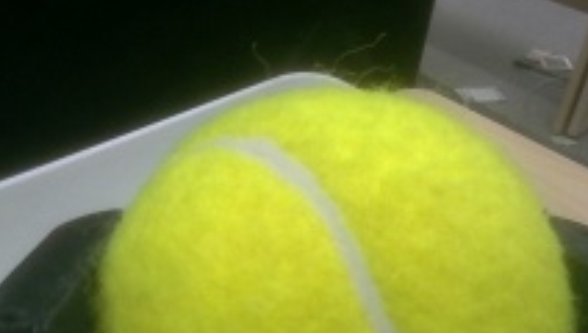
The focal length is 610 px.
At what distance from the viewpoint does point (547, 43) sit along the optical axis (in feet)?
7.18

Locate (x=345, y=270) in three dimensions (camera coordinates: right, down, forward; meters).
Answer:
(0.006, 0.011, 0.066)

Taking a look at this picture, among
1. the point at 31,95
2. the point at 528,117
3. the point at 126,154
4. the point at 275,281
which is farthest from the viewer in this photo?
the point at 528,117

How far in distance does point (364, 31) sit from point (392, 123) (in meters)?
1.37

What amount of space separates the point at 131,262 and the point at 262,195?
19 millimetres

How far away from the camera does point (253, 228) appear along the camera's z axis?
0.221 feet

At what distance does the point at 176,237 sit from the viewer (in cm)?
7.0

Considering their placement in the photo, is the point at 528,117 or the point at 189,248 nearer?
the point at 189,248

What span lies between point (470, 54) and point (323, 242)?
2152mm

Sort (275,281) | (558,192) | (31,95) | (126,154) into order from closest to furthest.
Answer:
1. (275,281)
2. (126,154)
3. (558,192)
4. (31,95)

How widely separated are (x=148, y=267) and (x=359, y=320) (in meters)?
0.03

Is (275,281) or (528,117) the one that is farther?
(528,117)

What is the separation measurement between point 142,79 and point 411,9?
58.8 cm

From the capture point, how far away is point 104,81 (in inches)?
47.43

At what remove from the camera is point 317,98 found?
8.2 centimetres

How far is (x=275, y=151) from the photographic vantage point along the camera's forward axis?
7.2 centimetres

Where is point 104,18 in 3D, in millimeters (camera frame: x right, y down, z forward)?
(-355, -276, 1129)

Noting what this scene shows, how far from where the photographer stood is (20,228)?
0.727 feet

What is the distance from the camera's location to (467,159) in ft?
0.25

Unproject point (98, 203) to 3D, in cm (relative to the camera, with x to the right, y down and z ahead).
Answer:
(-7.9, 1.5, 24.1)

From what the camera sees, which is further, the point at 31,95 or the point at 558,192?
the point at 31,95

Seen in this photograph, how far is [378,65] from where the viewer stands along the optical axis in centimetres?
143.8
